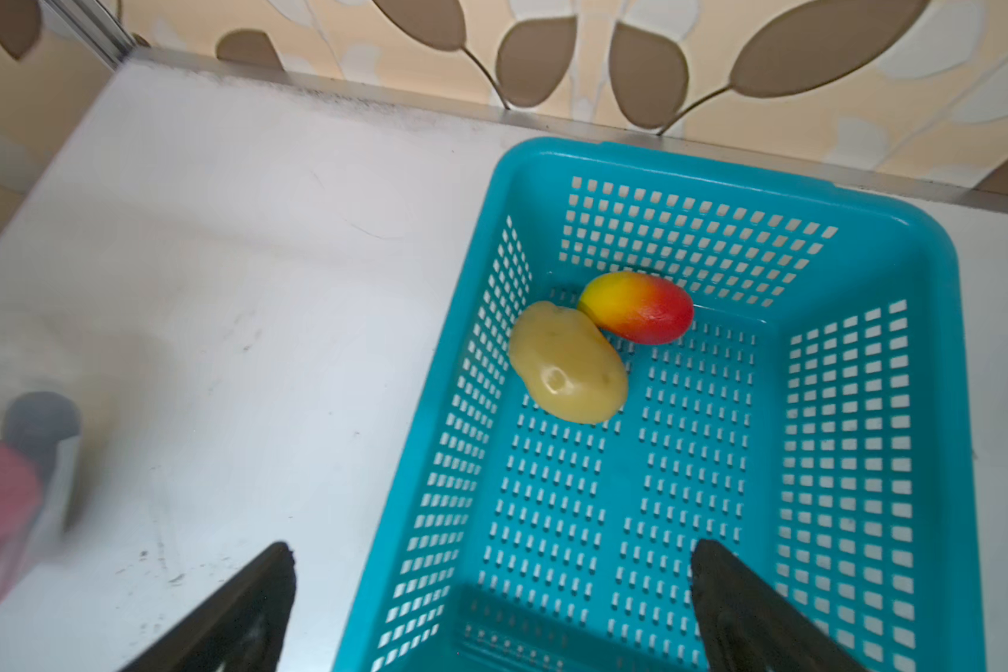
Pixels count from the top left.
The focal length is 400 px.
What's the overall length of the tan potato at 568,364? approx. 9.1 centimetres
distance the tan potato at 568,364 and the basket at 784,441 approx. 16.4 centimetres
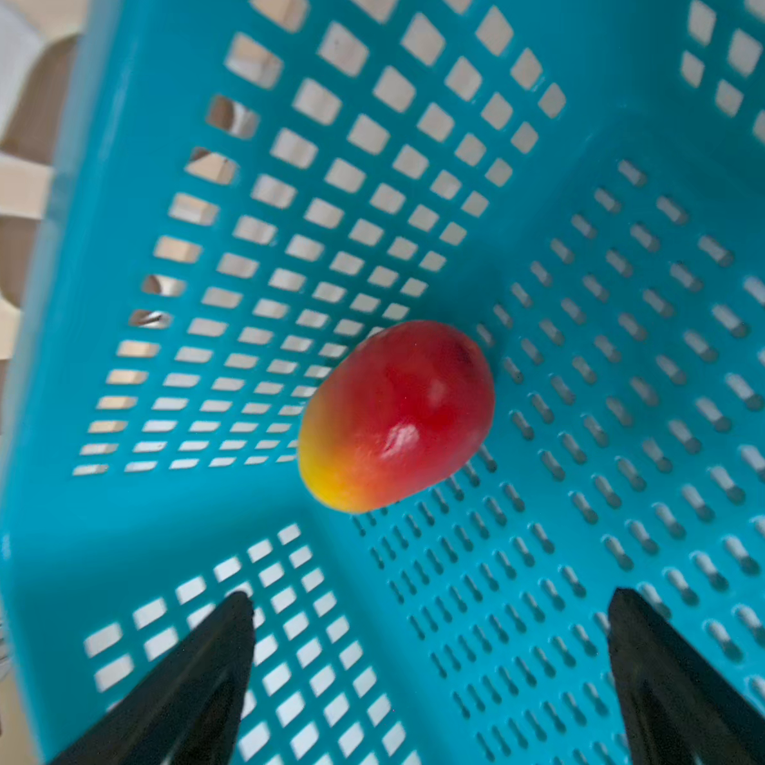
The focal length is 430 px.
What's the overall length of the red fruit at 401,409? approx. 6.6 centimetres
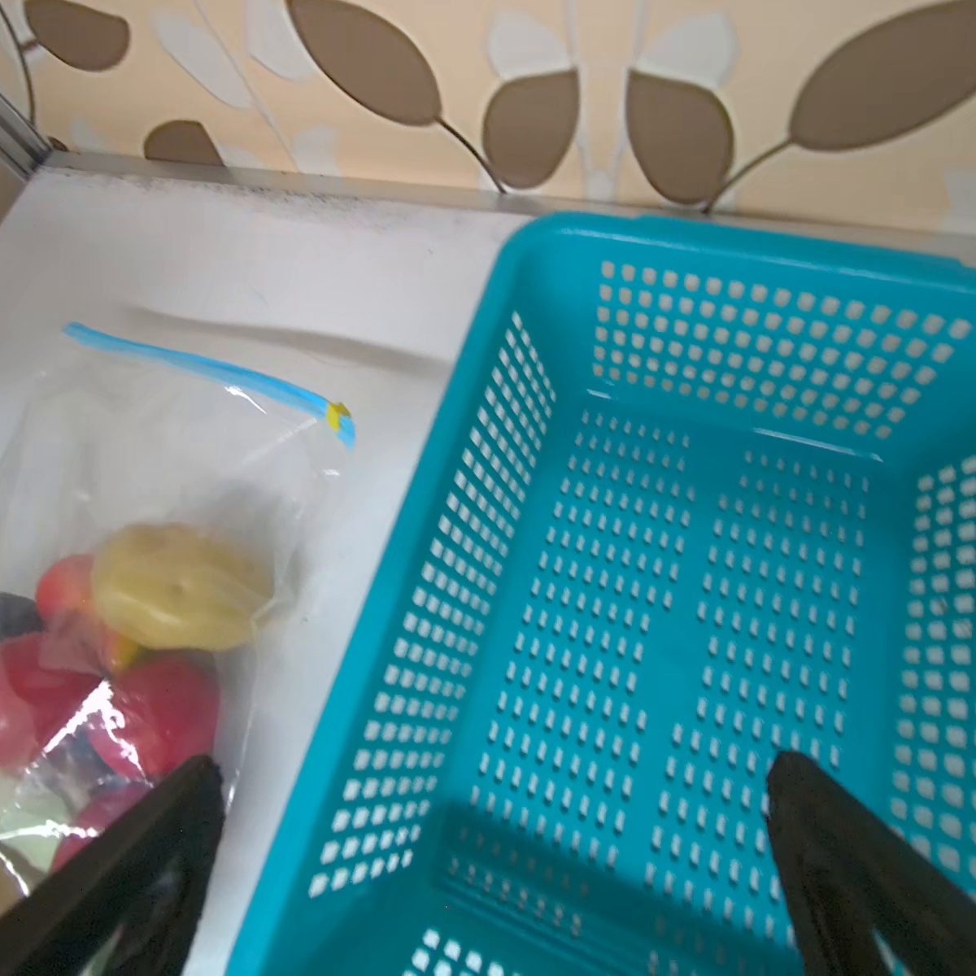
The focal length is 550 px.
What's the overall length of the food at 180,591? approx. 9.3 centimetres
